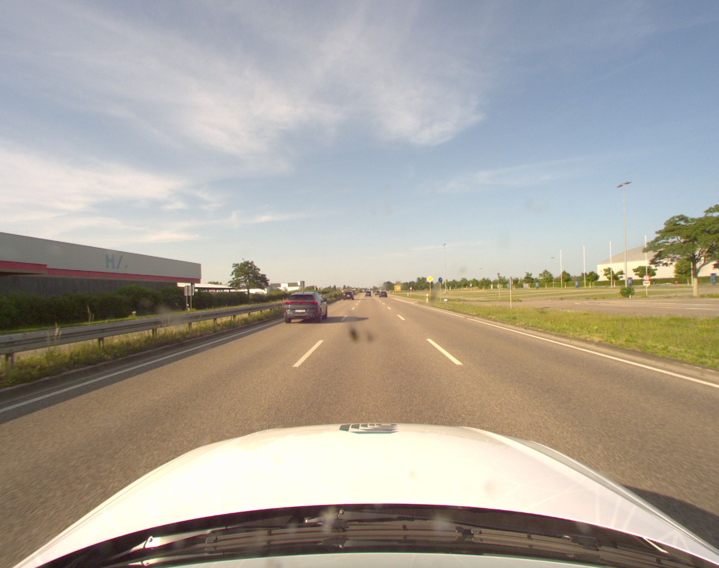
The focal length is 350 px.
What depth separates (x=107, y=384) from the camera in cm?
596

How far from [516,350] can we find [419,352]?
96.4 inches

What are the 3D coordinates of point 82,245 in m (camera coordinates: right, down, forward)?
(-37.22, -5.00, 47.47)

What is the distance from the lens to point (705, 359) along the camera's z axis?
632 centimetres

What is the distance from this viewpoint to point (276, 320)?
1963cm

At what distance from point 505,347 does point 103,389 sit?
345 inches

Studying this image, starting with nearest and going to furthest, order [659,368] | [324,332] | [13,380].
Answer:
[13,380] < [659,368] < [324,332]

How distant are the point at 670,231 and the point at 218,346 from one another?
140ft

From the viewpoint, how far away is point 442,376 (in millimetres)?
6293

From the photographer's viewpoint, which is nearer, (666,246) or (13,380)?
(13,380)

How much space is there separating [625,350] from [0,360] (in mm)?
12473

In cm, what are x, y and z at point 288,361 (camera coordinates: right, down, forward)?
(-155, 169, 769)

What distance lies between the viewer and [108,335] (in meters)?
8.12

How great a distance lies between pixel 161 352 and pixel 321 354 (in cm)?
426

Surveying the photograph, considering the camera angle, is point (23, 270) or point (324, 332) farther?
point (23, 270)

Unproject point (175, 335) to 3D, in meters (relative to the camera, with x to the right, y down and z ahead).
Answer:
(-5.37, 1.49, 10.28)

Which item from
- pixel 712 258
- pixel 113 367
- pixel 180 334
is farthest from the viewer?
pixel 712 258

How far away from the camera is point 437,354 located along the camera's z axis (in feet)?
27.0

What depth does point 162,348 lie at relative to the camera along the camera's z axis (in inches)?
364

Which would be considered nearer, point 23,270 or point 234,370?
point 234,370

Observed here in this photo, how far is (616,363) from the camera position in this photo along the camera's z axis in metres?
7.00

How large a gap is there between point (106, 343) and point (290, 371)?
4873 millimetres

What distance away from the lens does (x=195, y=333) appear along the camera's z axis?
11.5 meters
